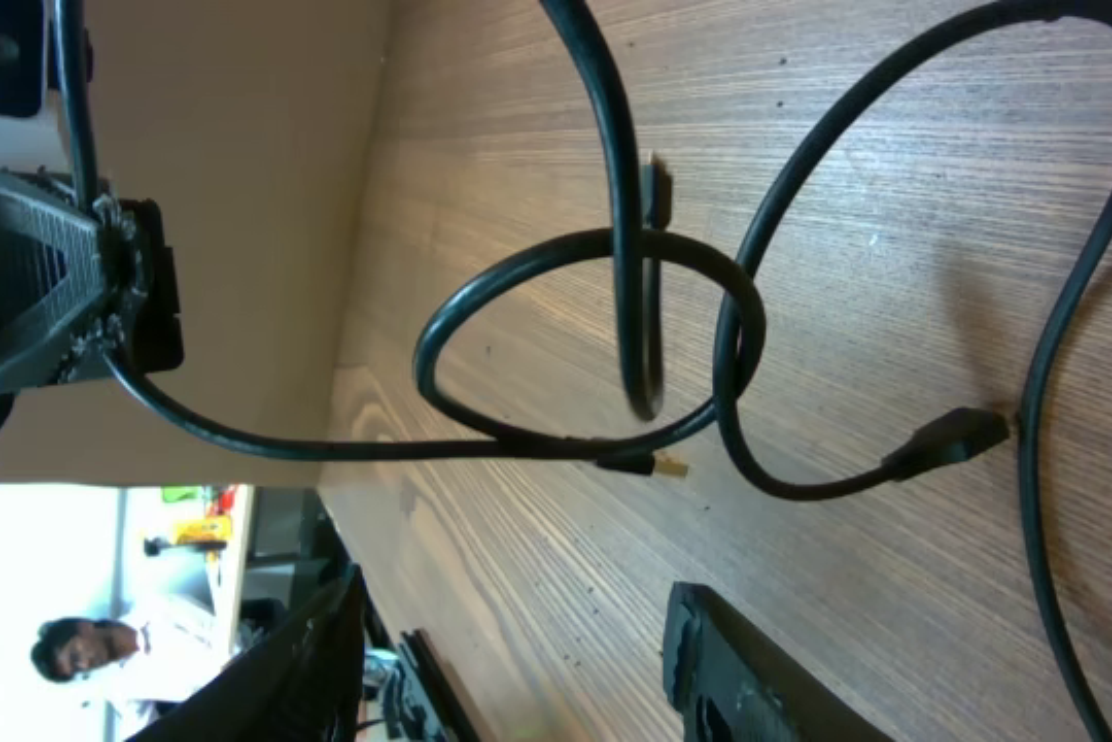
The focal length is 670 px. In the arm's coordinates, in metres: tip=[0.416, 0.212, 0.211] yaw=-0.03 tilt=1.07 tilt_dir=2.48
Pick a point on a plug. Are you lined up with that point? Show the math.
Plug: at (968, 431)
Where the gripper would land, going straight down: (1085, 520)
Error right in the picture ~ -0.027 m
Error up in the picture ~ 0.029 m
Picture right, in the arm's axes = (cos(yaw), sin(yaw)) = (cos(-0.03), sin(-0.03)) = (1.000, -0.030)
Picture up, in the arm's axes = (-sin(yaw), cos(yaw)) = (0.030, 1.000)
Move = error right * picture right + error up * picture up = -0.027 * (1.000, -0.030) + 0.029 * (0.030, 1.000) = (-0.026, 0.030) m
New position = tip + move = (0.416, 0.212) + (-0.026, 0.030) = (0.390, 0.242) m
Distance to move = sqrt((-0.026)**2 + 0.030**2) = 0.040 m
Lined up (within 0.02 m)? 0.040 >= 0.02, so no
